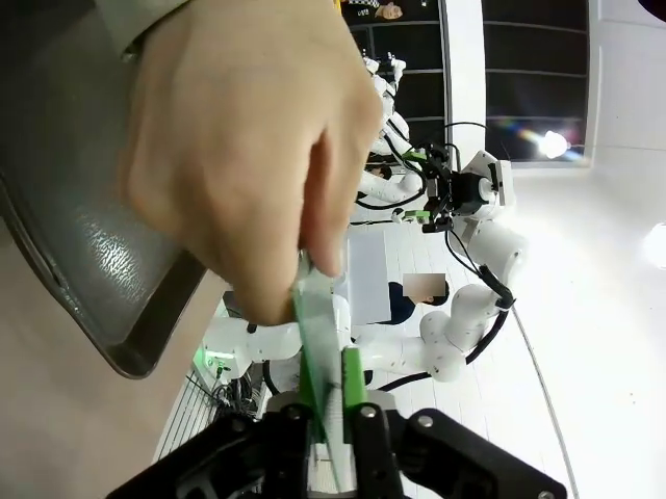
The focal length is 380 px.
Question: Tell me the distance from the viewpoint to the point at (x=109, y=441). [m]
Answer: 0.39 m

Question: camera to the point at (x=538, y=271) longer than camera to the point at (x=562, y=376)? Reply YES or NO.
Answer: YES

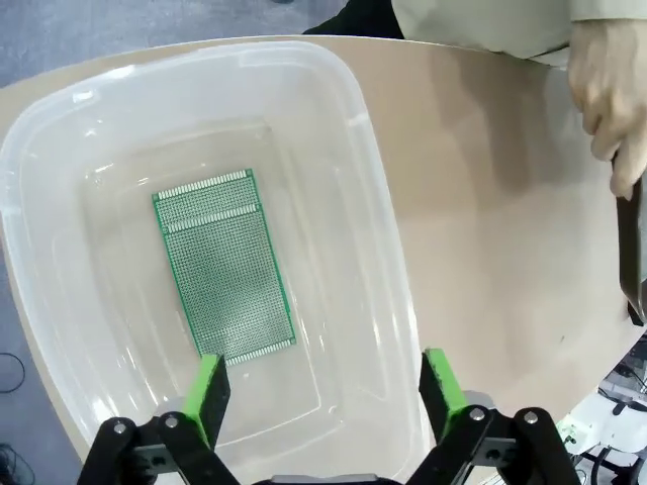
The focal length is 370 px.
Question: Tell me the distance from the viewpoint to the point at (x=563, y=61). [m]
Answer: 0.38 m

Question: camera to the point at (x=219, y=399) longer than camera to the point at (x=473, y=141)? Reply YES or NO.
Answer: NO

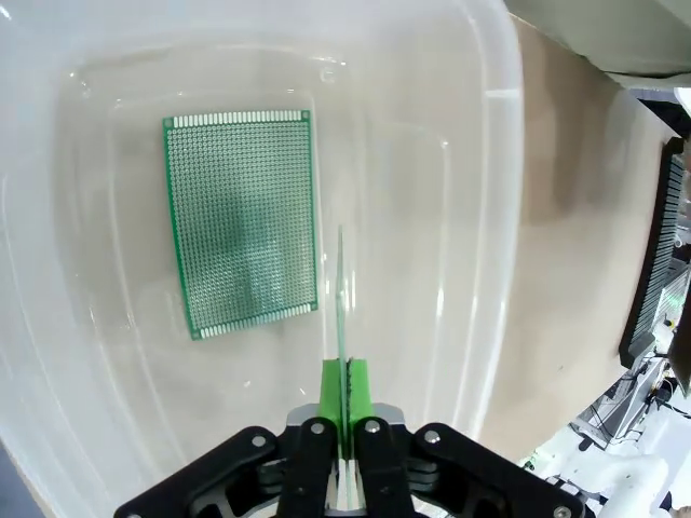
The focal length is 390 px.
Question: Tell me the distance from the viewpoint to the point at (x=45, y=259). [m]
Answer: 0.15 m

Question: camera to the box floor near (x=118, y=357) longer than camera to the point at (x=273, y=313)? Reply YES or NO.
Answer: NO

